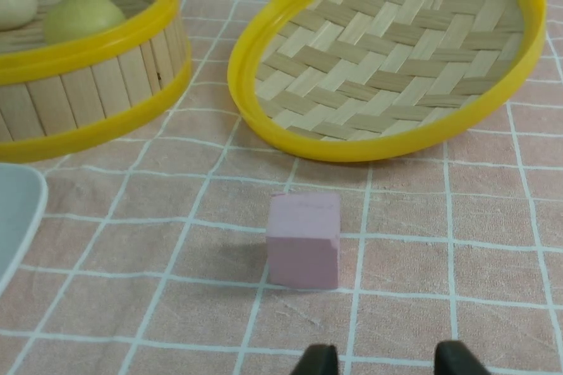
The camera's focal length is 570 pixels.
(1) Quick check: width of the pink cube? Answer in cm.
Solution: Around 3.3 centimetres across.
(2) distance from camera to the pink cube? Answer in cm.
Solution: 26.4 centimetres.
(3) I need the length of the pink cube. Answer in cm.
Solution: It's 4.7 centimetres long.
